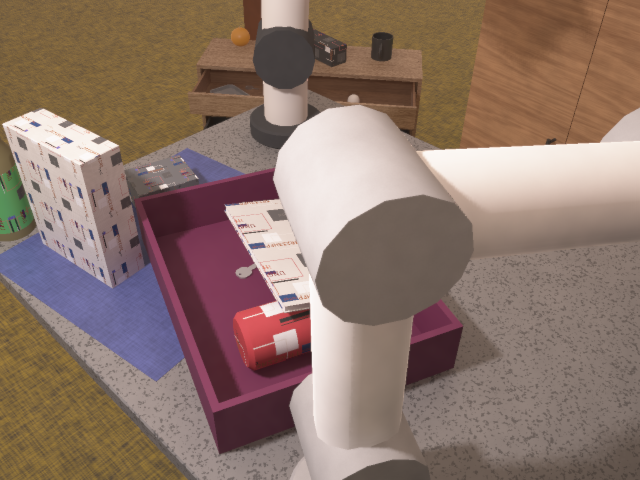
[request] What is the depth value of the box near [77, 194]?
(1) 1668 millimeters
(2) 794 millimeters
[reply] (2) 794 millimeters
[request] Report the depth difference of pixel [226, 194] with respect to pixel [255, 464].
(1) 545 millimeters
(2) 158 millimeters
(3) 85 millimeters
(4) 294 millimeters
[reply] (4) 294 millimeters
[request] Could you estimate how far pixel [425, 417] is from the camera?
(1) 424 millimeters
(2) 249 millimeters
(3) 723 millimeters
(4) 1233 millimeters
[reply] (3) 723 millimeters
